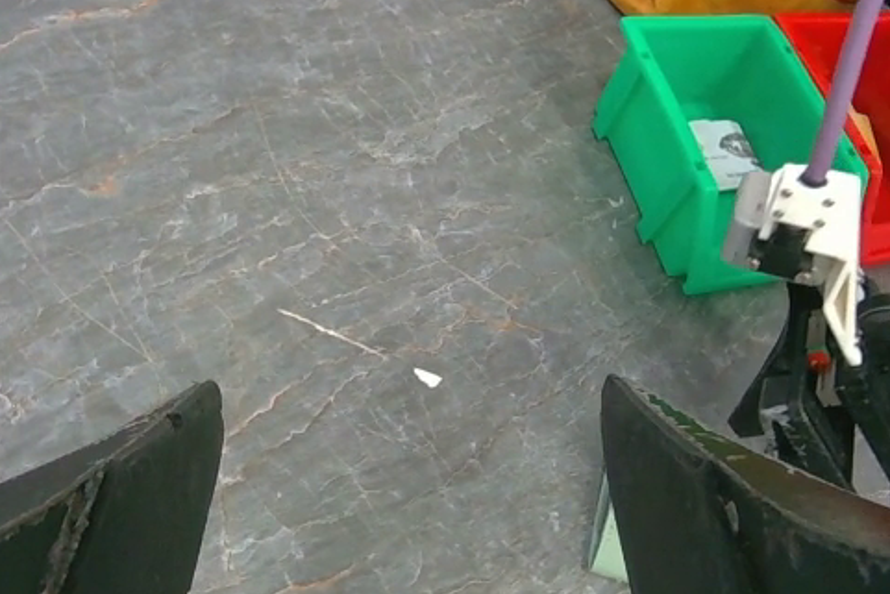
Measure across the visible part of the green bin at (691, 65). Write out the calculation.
True size ≈ 18.4 cm
Edges: (664, 267), (737, 15)
Apparent size = √((737 - 664)² + (267 - 15)²) = 262 px
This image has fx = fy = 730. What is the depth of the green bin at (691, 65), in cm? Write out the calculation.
Depth = focal length × true size / apparent size = 730 × 18.4 / 262 = 51.3 cm
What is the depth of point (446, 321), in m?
0.43
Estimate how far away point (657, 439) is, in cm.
11.6
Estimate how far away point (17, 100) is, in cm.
45.6
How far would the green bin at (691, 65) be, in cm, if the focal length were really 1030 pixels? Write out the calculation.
Depth = focal length × true size / apparent size = 1030 × 18.4 / 262 = 72.3 cm
